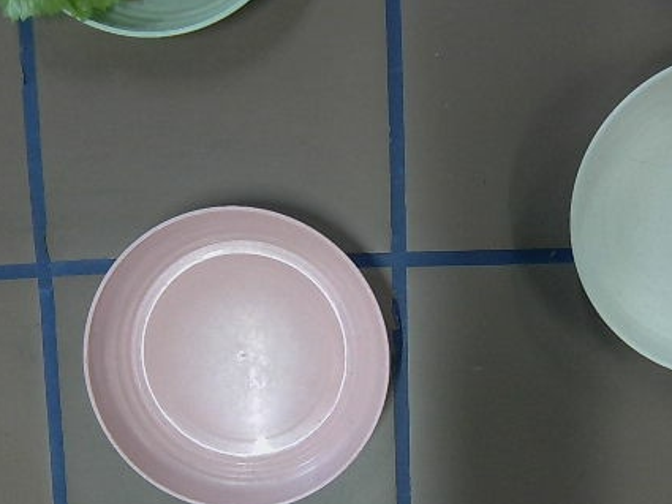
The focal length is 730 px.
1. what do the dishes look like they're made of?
probably plastic
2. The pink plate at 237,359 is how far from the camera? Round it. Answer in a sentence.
The range from the camera to the pink plate at 237,359 is 50 centimeters.
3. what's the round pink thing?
it's a shallow plate or bowl with a raised ring in the middle.
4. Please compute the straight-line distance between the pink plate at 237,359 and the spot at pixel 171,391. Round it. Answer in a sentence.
The actual distance between the pink plate at 237,359 and the spot at pixel 171,391 is close to 5 centimeters.
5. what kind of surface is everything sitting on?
a grey-brown surface with a blue tape grid
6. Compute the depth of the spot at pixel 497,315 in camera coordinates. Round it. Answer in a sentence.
The camera sees the spot at pixel 497,315 at a depth of 48 centimeters.
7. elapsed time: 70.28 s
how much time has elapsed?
70.28 s
